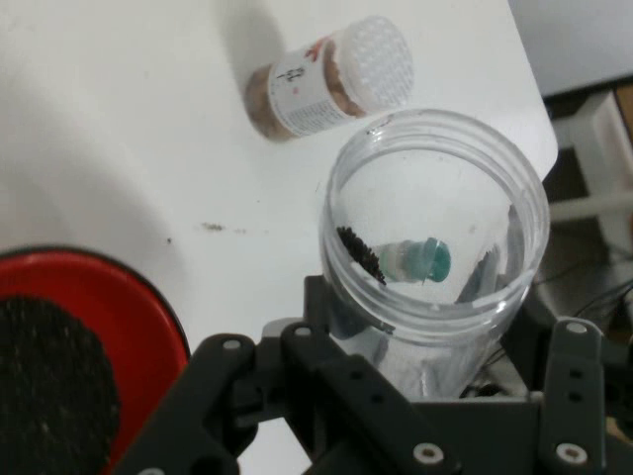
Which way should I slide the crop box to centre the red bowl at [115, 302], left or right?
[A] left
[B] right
A

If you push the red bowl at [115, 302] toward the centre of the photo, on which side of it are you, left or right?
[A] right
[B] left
B

